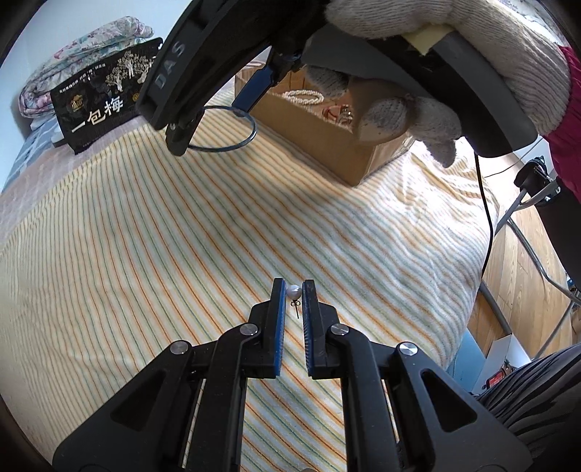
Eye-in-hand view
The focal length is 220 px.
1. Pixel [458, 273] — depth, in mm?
Roughly 185 mm.
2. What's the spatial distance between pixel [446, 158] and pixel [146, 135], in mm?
Roughly 363 mm.
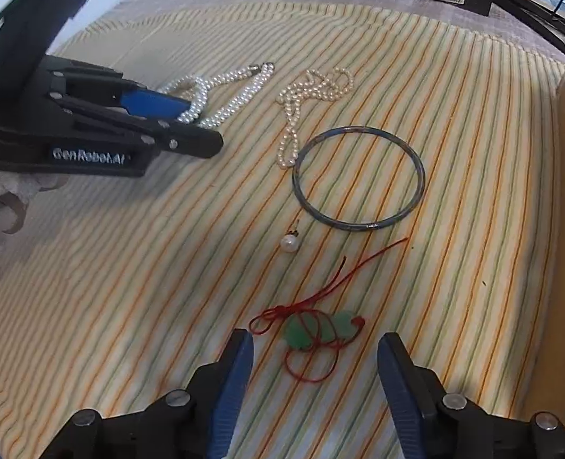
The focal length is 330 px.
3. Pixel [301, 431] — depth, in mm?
Roughly 114 mm.
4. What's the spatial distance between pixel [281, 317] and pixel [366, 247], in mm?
Roughly 51 mm.
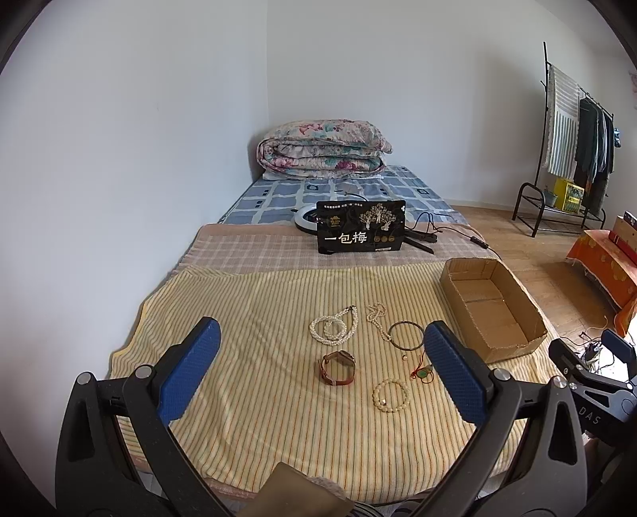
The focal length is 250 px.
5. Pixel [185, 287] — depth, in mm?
Roughly 526 mm.
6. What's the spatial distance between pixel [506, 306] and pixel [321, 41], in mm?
Roughly 1831 mm.
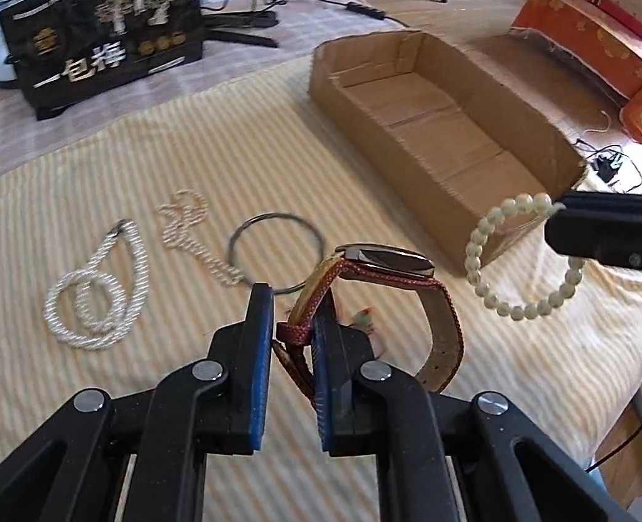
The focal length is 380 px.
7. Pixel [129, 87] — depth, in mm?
Roughly 375 mm.
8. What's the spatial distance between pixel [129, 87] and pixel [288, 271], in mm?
Roughly 304 mm.
